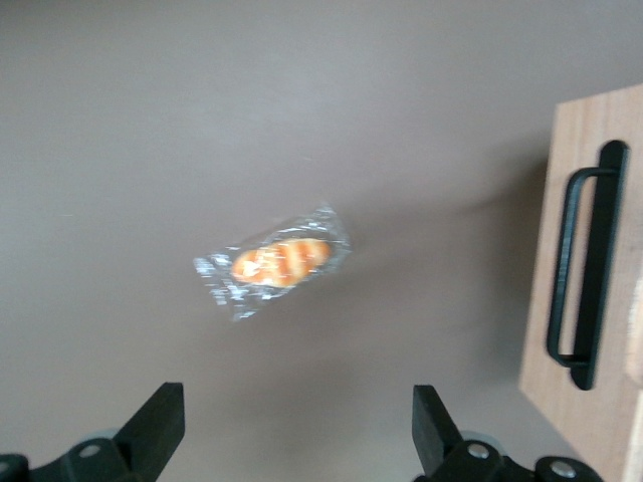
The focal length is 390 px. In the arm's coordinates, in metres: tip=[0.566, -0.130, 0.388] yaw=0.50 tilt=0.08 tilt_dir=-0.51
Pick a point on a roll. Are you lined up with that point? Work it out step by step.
Roll: at (276, 262)
Going straight down, the gripper lands at: (301, 219)
Error right in the picture: about -0.034 m
Error up in the picture: about -0.051 m
Picture right, in the arm's axes = (cos(yaw), sin(yaw)) = (cos(0.50), sin(0.50)) = (0.878, 0.479)
Picture up, in the arm's axes = (-sin(yaw), cos(yaw)) = (-0.479, 0.878)
Move = error right * picture right + error up * picture up = -0.034 * (0.878, 0.479) + (-0.051) * (-0.479, 0.878) = (-0.005, -0.061) m
Target = tip + move = (0.566, -0.130) + (-0.005, -0.061) = (0.561, -0.191) m
Distance to move = sqrt((-0.005)^2 + (-0.061)^2) = 0.061 m
Lined up (within 0.02 m)? 0.061 >= 0.02, so no
